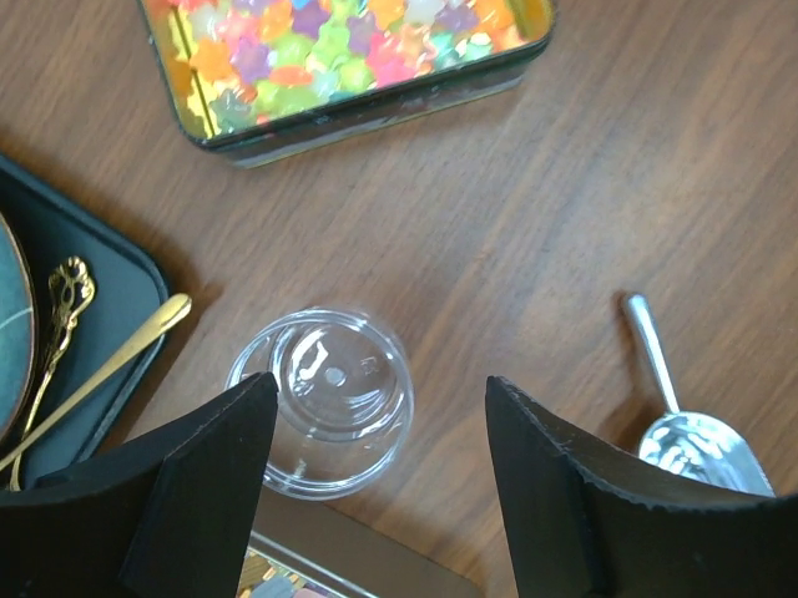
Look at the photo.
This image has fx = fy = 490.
1. Which direction, left or right, aligns the end effector with the shiny metal scoop?
right
2. how far is the shiny metal scoop in front of gripper along the direction its pointing
Report lengths in cm.
3.3 cm
